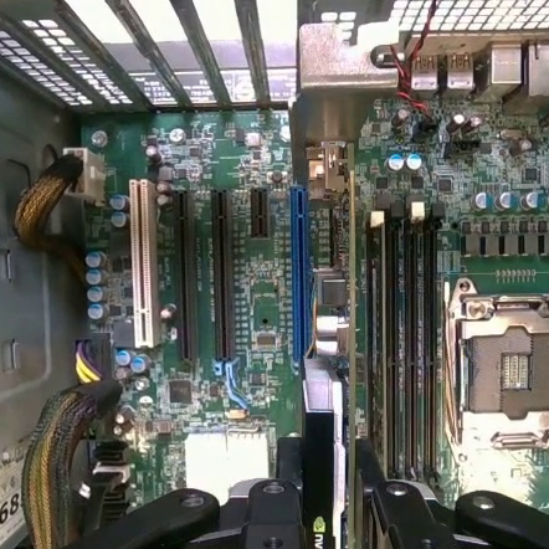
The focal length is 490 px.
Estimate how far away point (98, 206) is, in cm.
25.8
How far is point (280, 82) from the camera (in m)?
0.227
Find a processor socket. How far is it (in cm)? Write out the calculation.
Location: (517, 348)
Edges: (516, 296), (516, 447)
Apparent size = 447 - 296 = 151 px
True size ≈ 8.2 cm
Distance from the camera = focal length · true size / apparent size = 490 · 8.2 / 151 = 26.6 cm
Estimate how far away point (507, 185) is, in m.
0.258
